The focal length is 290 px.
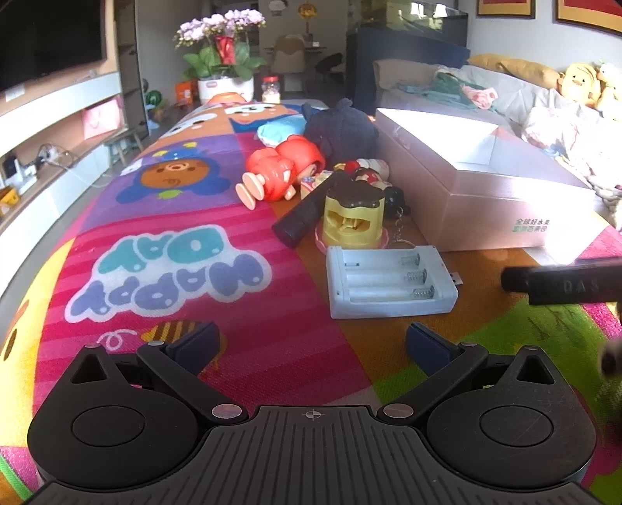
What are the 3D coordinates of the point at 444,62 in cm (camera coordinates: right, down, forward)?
(102.8, -149.6, 170.6)

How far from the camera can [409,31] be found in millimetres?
1679

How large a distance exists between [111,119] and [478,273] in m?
2.555

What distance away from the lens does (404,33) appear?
1628mm

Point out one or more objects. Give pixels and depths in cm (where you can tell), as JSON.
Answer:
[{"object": "pale blue battery charger", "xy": [389, 282], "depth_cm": 17.3}, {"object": "red doll", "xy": [280, 171], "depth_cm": 23.9}, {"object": "keyring", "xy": [398, 232]}, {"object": "black cylinder", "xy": [307, 216], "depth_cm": 20.7}, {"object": "dark plush", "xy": [342, 130], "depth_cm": 26.9}]

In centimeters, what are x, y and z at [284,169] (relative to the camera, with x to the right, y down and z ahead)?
(-2.3, -7.4, 24.0)

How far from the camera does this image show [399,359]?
142 millimetres

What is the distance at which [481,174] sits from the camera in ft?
0.551

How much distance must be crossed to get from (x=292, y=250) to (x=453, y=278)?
0.116 m

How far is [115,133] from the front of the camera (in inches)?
68.59

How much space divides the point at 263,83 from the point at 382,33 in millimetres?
1253

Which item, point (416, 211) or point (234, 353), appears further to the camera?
point (416, 211)

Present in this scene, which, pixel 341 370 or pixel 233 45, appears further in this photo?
pixel 233 45

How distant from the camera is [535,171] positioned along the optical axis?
0.246 m

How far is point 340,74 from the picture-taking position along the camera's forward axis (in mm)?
3337

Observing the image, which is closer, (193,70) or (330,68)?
(193,70)

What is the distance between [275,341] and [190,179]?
0.746ft

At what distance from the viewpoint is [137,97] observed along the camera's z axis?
6.850 ft
